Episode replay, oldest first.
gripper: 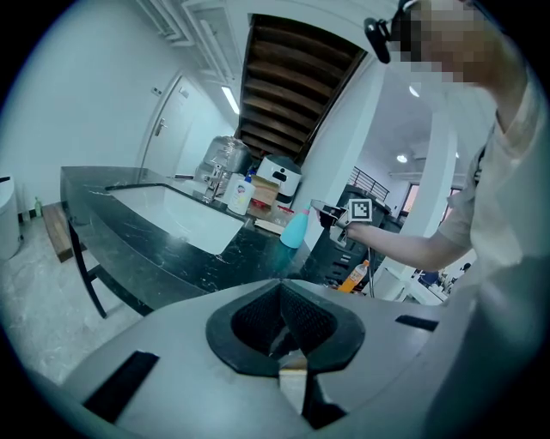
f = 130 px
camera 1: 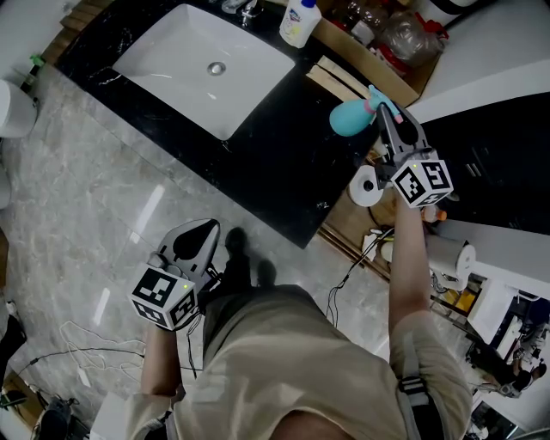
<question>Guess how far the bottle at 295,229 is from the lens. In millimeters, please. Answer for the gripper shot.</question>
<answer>456</answer>
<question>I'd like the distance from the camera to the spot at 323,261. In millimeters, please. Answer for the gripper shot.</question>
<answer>1103</answer>
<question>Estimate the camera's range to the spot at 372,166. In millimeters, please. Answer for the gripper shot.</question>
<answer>6187</answer>
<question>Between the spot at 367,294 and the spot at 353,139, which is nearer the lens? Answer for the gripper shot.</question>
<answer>spot at 367,294</answer>
